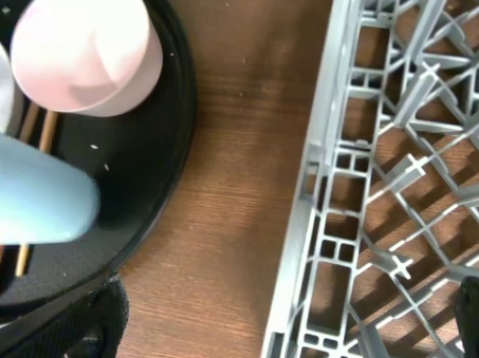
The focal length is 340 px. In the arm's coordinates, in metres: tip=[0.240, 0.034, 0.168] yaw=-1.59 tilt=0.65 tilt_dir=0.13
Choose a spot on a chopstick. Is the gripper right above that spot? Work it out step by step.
Chopstick: at (51, 130)
Going straight down, the gripper lands at: (304, 269)
Gap right in the image: about -0.234 m
Gap up in the image: about 0.110 m
Image right, in the arm's axes = (cos(yaw), sin(yaw)) = (cos(-1.59), sin(-1.59)) = (-0.019, -1.000)
Image up, in the arm's axes = (-sin(yaw), cos(yaw)) = (1.000, -0.019)
Move = gap right * image right + gap up * image up = -0.234 * (-0.019, -1.000) + 0.110 * (1.000, -0.019) = (0.114, 0.232) m
Target = tip + move = (0.240, 0.034) + (0.114, 0.232) = (0.354, 0.266) m
Distance to move = sqrt(0.114^2 + 0.232^2) = 0.258 m
Lined up (within 0.02 m)? 0.258 >= 0.02, so no
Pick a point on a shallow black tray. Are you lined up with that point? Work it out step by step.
Shallow black tray: at (143, 137)
Going straight down, the gripper lands at: (304, 269)
Gap right in the image: about -0.145 m
Gap up in the image: about 0.099 m
Image right, in the arm's axes = (cos(yaw), sin(yaw)) = (cos(-1.59), sin(-1.59)) = (-0.019, -1.000)
Image up, in the arm's axes = (-sin(yaw), cos(yaw)) = (1.000, -0.019)
Move = gap right * image right + gap up * image up = -0.145 * (-0.019, -1.000) + 0.099 * (1.000, -0.019) = (0.102, 0.143) m
Target = tip + move = (0.240, 0.034) + (0.102, 0.143) = (0.342, 0.177) m
Distance to move = sqrt(0.102^2 + 0.143^2) = 0.176 m
Lined up (within 0.02 m)? 0.176 >= 0.02, so no
